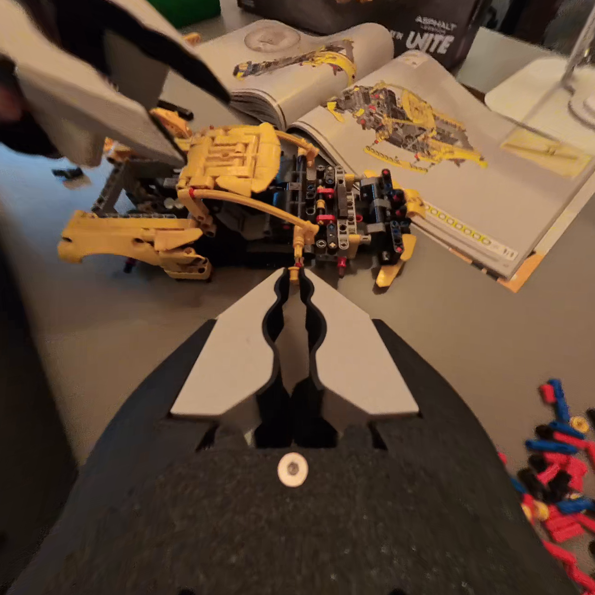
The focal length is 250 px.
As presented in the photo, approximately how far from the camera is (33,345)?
176 millimetres

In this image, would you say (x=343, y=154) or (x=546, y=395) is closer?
(x=546, y=395)

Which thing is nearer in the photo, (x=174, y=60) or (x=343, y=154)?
(x=174, y=60)

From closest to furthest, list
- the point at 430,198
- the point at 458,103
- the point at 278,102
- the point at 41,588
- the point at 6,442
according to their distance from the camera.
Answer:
the point at 41,588 → the point at 6,442 → the point at 430,198 → the point at 278,102 → the point at 458,103

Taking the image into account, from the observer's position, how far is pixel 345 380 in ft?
0.23

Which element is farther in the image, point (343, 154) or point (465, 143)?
point (465, 143)

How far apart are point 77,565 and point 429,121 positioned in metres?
0.37

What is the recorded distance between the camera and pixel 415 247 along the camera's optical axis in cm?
20.9

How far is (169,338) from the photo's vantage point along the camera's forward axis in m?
0.18

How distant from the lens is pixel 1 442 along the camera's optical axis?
0.439ft

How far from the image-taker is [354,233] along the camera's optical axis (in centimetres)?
17.9

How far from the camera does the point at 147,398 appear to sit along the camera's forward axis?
0.07 m

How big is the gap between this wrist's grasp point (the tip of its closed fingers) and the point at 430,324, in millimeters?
106

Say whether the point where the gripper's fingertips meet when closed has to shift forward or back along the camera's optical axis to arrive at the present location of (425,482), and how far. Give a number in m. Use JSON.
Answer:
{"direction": "back", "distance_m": 0.105}

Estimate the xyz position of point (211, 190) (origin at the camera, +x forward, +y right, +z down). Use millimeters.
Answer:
(146, -50, -63)

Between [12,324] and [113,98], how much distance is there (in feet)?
0.56

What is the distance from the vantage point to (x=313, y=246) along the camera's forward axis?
177 millimetres

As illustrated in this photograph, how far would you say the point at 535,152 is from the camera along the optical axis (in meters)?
0.25

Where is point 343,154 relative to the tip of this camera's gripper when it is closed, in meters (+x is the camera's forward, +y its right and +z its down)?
(0.086, 0.044, -0.122)

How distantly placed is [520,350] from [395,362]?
15.3 cm

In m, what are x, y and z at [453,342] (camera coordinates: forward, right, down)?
(0.173, 0.108, 0.031)

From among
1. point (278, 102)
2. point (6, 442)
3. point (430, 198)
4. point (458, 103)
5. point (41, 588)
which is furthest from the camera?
point (458, 103)

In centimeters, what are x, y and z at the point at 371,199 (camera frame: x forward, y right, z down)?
(20.0, 5.9, -7.8)

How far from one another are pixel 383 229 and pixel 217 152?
0.411ft

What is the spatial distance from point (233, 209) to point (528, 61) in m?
0.47

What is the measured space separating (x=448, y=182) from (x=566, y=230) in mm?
103

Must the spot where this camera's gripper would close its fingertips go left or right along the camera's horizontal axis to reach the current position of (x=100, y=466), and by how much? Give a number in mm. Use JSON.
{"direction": "left", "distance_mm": 41}
